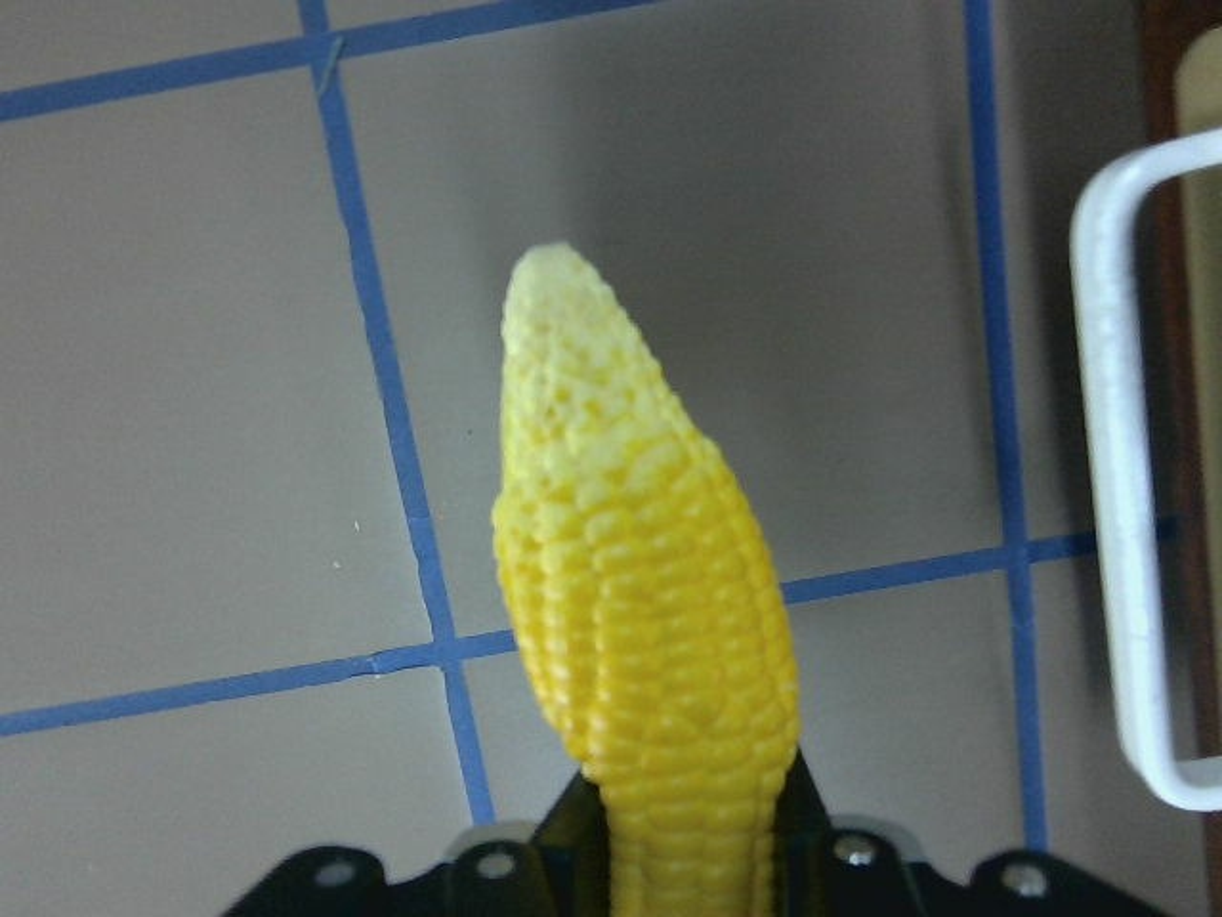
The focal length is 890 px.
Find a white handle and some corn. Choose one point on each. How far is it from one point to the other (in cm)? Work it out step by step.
White handle: pixel (1104, 291), depth ≈ 20.6 cm
Corn: pixel (634, 564), depth ≈ 13.1 cm
Offset across the image ≈ 12.4 cm
Depth offset = 20.6 - 13.1 = 7.5 cm
Straight-line distance = √(offset across the image² + depth offset²) = √(12.4² + 7.5²) = 14.5 cm
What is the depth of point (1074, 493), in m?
0.37
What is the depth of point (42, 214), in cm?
34.2
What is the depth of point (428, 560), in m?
0.38
